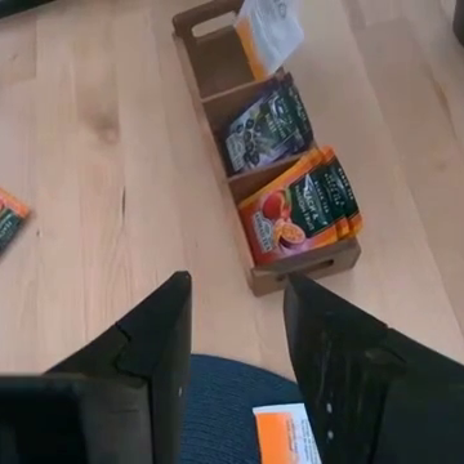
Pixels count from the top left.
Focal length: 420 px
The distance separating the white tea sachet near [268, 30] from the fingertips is 271 mm.
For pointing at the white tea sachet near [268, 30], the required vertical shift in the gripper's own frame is up.
